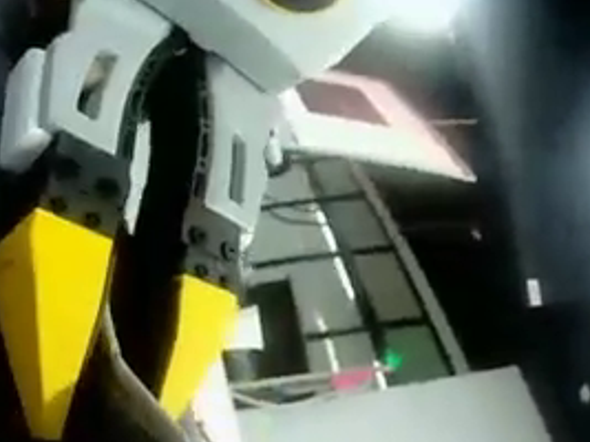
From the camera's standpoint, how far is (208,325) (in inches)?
4.65

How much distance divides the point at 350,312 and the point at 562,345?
2052 millimetres

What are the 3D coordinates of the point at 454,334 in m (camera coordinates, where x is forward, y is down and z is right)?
(3.717, 0.880, 1.358)

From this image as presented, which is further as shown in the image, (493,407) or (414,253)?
(414,253)

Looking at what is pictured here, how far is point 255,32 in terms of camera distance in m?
0.137

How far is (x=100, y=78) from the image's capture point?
11.5 centimetres

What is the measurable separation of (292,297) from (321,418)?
57.21 inches

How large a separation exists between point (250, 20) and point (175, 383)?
0.106m

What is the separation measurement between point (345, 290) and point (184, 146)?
432.2cm

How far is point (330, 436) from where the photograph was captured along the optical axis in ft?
8.193

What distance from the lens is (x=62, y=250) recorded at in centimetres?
9.0

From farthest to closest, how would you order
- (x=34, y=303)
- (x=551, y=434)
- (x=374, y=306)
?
(x=374, y=306)
(x=551, y=434)
(x=34, y=303)

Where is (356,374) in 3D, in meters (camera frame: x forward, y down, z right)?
(2.704, 0.907, 0.388)

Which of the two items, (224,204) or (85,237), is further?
(224,204)

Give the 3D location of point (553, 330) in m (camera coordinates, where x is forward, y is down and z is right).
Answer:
(2.545, 0.549, 1.622)

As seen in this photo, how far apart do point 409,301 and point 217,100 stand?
428.4cm

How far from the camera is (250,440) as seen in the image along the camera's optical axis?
248.4cm

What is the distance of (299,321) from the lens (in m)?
3.711

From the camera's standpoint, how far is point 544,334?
2632 mm

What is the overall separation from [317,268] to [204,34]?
452.5 cm

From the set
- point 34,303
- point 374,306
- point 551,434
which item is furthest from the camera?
point 374,306

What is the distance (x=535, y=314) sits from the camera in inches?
107.75

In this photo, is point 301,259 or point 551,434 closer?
point 551,434
